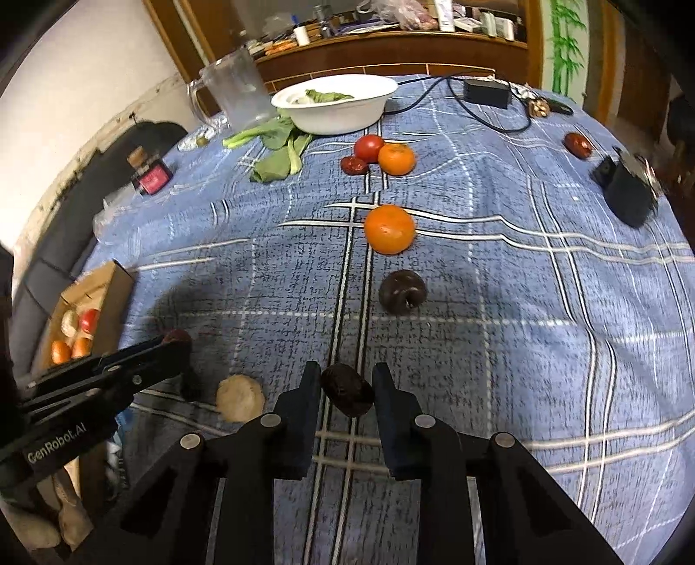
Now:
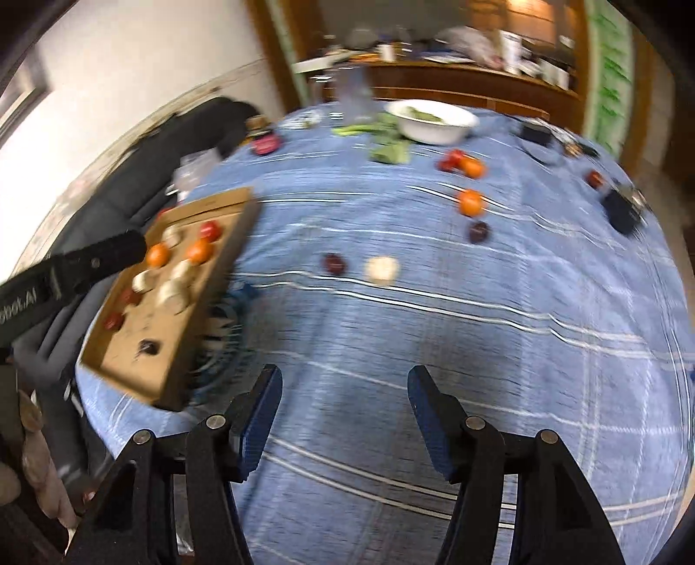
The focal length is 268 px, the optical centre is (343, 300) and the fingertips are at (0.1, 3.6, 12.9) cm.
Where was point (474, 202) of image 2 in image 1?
[394, 229]
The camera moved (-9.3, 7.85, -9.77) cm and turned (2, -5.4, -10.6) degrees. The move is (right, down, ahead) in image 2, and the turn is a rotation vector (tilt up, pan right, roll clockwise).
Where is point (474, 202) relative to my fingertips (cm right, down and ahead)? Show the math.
Match in image 1: (394, 229)
Lens distortion: too large to triangulate
Depth ≈ 25.6 cm
Right of the camera ≈ 14.6 cm
Down from the camera ≈ -10.9 cm
From the fingertips = (right, down, depth) - fingertips = (14.6, -10.9, 25.6) - (0.1, 3.6, 12.9) = (14.5, -14.5, 12.7) cm
Between the fingers? no
